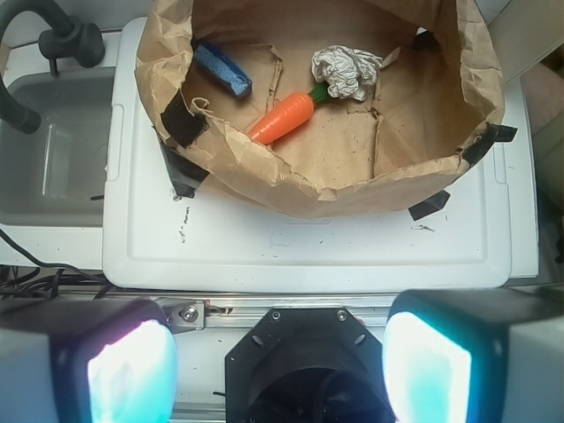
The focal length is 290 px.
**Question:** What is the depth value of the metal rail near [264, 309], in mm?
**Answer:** 279 millimeters from the camera.

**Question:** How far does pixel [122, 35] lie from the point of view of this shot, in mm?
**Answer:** That's 307 millimeters.

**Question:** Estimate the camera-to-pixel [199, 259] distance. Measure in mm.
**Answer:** Close to 282 millimeters.

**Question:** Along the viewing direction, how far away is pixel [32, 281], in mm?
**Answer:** About 283 millimeters from the camera.

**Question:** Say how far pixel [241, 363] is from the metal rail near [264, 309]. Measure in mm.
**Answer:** About 52 millimeters.

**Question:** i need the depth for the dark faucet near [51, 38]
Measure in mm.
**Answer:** Around 275 millimeters.

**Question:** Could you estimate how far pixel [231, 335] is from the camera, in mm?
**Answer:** About 279 millimeters from the camera.

